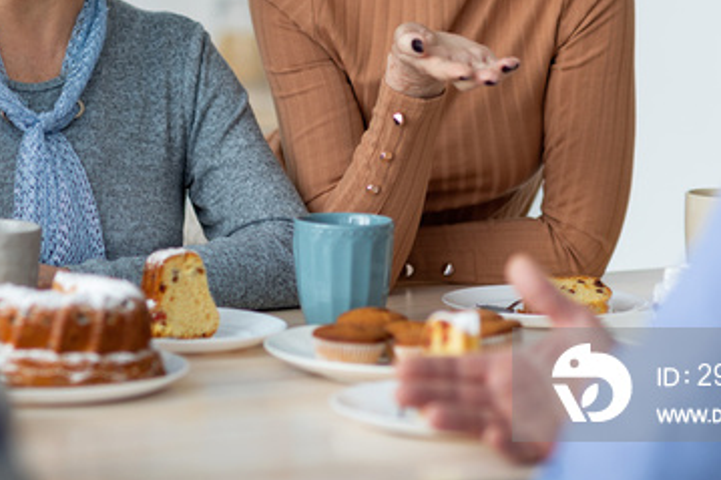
- est. length of the white plate seen at (509, 294): 19 centimetres
- the teal blue mug seen at (342, 262)_width: 10 centimetres
- the bundt cake seen at (69, 332) camera distance: 177 centimetres
- 3D dist the teal blue mug seen at (342, 262) to the blue knit scarf seen at (45, 137): 44 centimetres
- the white plate seen at (509, 294) → the bundt cake seen at (69, 332) length: 53 centimetres
